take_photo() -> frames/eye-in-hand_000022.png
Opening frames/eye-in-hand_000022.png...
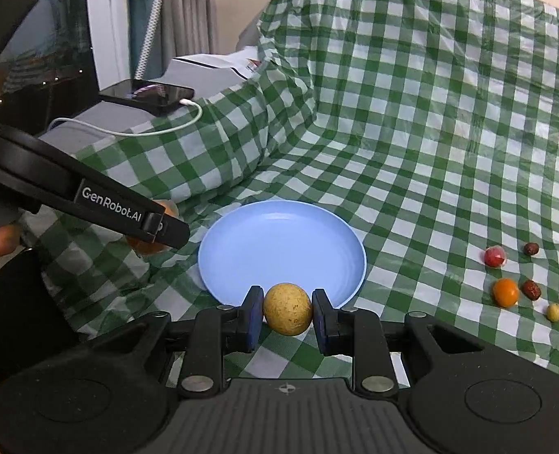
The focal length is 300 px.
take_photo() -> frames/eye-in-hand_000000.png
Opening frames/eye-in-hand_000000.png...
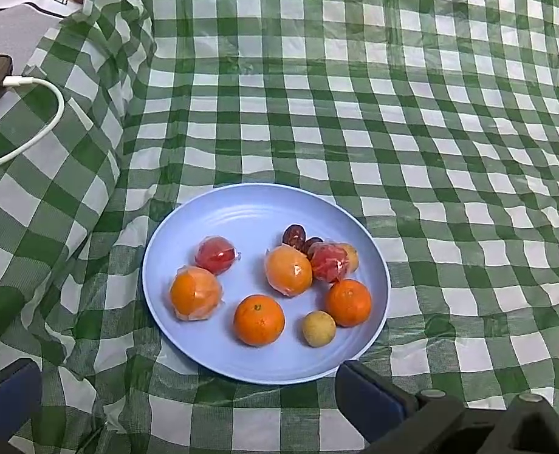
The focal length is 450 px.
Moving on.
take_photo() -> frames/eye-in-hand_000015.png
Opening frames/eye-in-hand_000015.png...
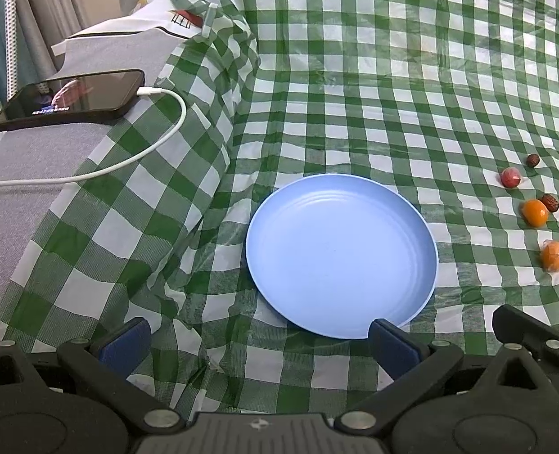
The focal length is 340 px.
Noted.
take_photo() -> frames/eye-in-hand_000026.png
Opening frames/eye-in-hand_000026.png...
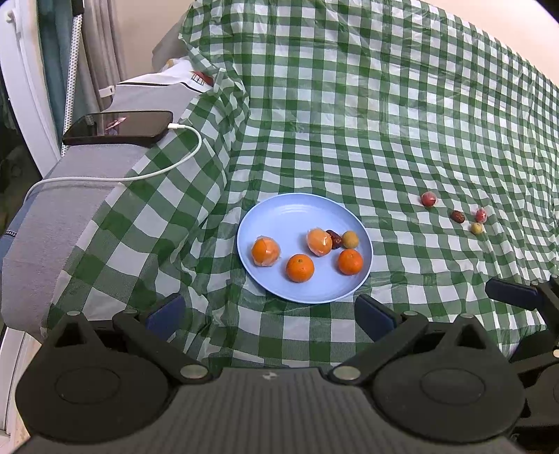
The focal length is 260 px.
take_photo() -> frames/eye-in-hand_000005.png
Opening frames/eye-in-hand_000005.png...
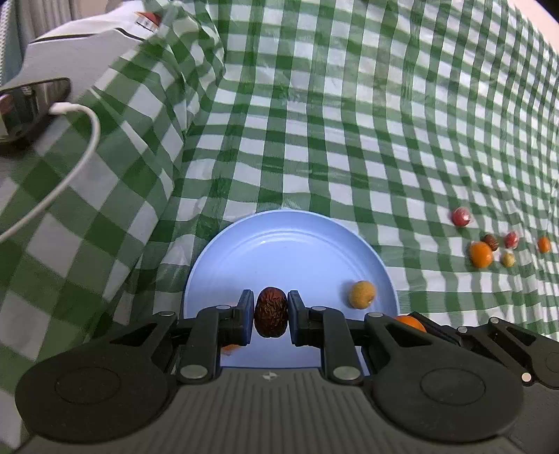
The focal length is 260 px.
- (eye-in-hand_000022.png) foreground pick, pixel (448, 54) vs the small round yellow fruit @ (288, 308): the small round yellow fruit @ (288, 308)
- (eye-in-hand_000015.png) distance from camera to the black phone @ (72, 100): 25.9 cm
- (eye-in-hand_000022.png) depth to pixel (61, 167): 9.0 cm
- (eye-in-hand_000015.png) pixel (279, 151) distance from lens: 44.5 cm
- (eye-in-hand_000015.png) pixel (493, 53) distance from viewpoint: 50.0 cm
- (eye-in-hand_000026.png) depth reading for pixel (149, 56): 72.4 cm
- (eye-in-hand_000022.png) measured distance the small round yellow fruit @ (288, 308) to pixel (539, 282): 43.9 cm
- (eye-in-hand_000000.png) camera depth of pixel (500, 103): 62.2 cm
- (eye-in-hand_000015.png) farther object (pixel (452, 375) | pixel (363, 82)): pixel (363, 82)
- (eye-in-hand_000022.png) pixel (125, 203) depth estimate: 12.0 cm
